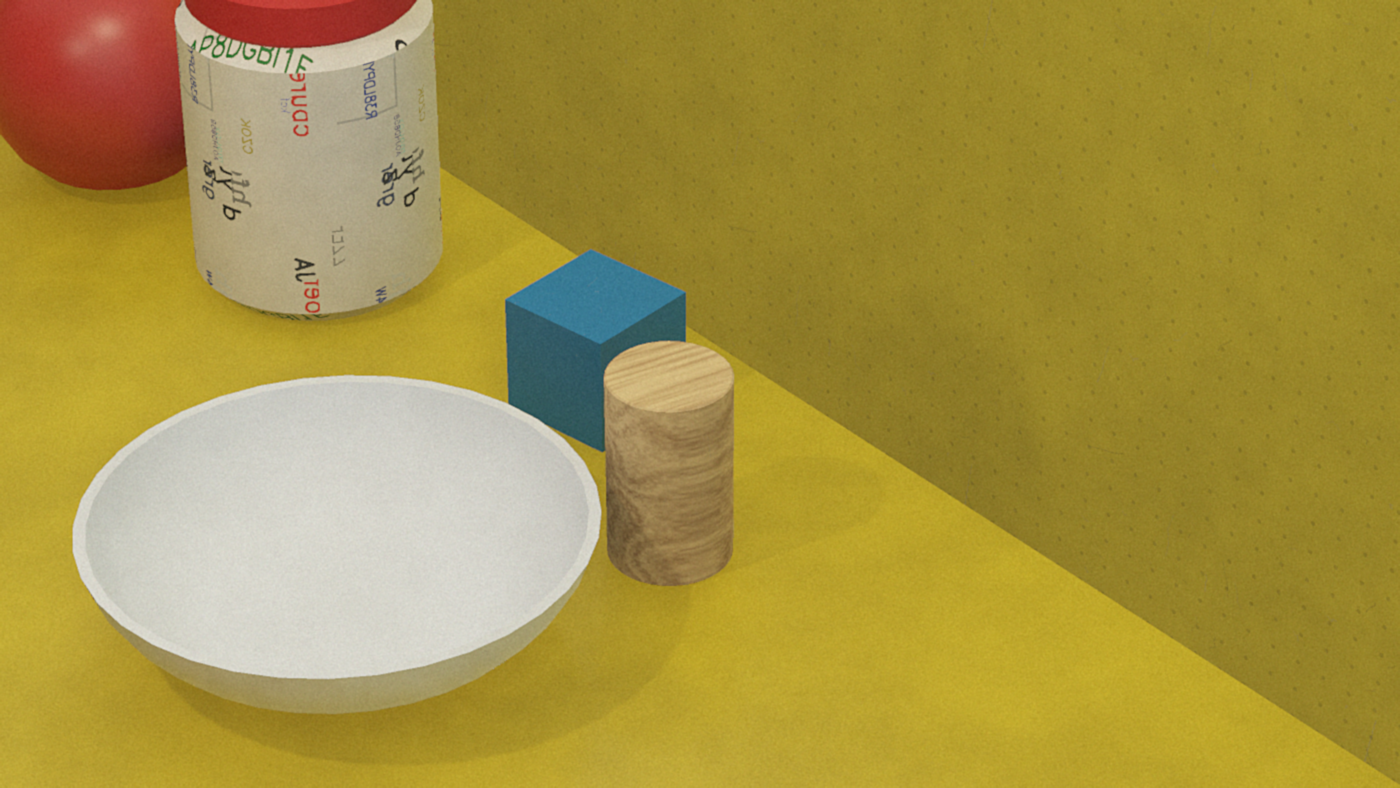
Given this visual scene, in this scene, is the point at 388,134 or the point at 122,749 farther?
the point at 388,134

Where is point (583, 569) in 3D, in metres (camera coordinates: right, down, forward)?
(-0.028, 0.042, 0.908)

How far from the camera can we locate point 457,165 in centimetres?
168.0

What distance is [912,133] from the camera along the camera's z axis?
1413mm

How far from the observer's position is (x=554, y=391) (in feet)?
3.318

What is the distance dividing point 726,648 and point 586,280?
0.129m

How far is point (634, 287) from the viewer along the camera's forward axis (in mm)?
1014

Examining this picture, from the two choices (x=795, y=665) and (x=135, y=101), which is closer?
(x=795, y=665)

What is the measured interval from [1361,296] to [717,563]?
1.218ft

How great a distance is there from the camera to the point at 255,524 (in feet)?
3.175

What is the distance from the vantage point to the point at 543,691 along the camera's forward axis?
3.024 ft

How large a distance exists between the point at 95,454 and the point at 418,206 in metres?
0.118

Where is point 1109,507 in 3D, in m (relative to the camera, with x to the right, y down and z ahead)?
(0.152, 0.042, 1.400)

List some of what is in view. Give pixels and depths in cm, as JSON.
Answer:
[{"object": "block", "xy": [582, 338], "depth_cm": 99.4}]

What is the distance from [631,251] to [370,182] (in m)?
0.558

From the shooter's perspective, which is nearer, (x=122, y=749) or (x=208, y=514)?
(x=122, y=749)

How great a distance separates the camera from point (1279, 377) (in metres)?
1.300

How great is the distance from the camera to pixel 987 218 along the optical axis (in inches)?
54.95
